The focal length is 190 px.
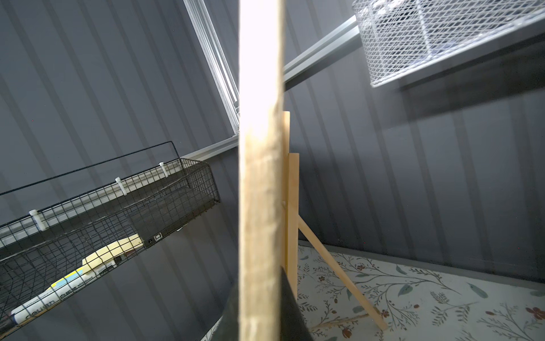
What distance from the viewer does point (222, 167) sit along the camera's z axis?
58.4cm

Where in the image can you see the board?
(259, 177)

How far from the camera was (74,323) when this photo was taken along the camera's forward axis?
0.352 meters

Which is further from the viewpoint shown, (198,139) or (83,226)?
(198,139)

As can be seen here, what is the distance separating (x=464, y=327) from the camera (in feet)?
0.919

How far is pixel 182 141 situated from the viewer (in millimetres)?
521

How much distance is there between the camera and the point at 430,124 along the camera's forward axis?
326 mm

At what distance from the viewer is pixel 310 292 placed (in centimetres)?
43.7

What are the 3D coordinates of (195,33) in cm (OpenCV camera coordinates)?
(-20.7, -37.7, 57.7)

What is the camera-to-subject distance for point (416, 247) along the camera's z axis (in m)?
0.410

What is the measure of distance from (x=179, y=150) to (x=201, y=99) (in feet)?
0.528

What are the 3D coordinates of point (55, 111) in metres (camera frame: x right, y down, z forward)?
(-0.401, -0.100, 0.366)

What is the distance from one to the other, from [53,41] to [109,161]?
23.5 cm

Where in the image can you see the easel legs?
(293, 207)

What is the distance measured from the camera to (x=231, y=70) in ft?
1.940

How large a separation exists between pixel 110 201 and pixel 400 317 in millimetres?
582

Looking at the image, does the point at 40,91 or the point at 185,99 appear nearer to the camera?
the point at 40,91

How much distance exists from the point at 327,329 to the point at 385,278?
0.517 feet

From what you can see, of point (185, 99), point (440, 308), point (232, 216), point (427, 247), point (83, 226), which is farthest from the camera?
point (232, 216)
